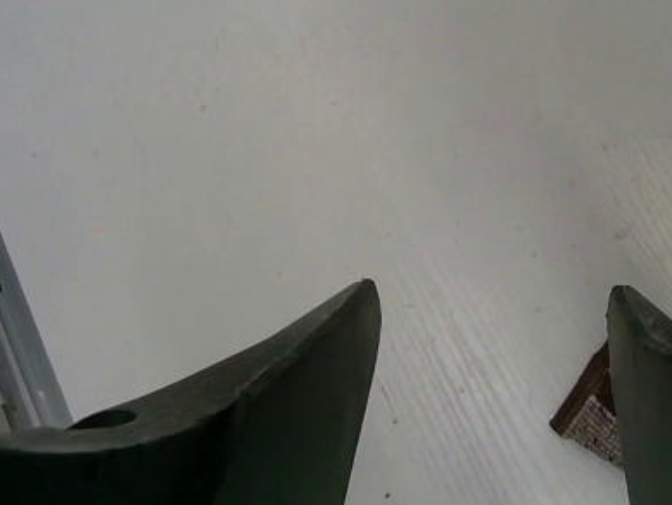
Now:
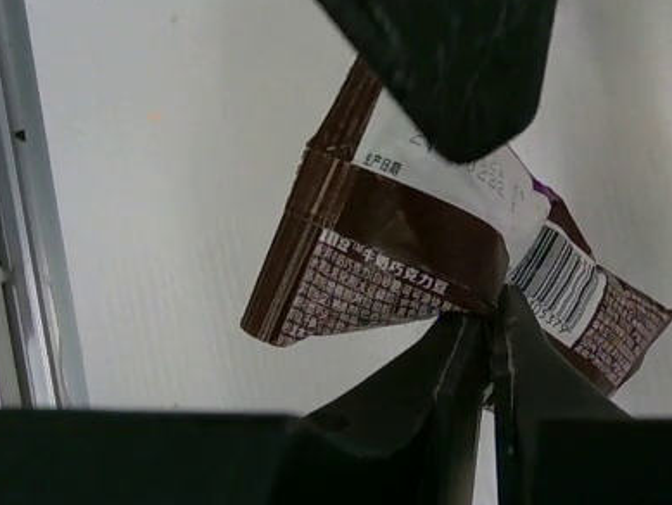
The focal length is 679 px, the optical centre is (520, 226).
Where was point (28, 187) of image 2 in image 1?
[10, 317]
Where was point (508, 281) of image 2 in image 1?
moved
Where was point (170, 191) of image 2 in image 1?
[120, 280]
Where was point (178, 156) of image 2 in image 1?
[121, 252]
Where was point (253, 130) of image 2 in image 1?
[172, 213]
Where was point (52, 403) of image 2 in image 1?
hidden
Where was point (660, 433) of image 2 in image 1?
on the gripper
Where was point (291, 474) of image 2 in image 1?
on the gripper
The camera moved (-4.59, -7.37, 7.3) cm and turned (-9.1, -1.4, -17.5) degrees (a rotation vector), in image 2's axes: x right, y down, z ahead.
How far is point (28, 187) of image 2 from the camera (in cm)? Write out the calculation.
Match in image 1: (10, 317)
Lens distortion: too large to triangulate
Depth by eye ≈ 28.6 cm
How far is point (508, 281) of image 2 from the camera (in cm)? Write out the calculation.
Match in image 1: it moved, so can't triangulate
Depth by eye ≈ 14.8 cm
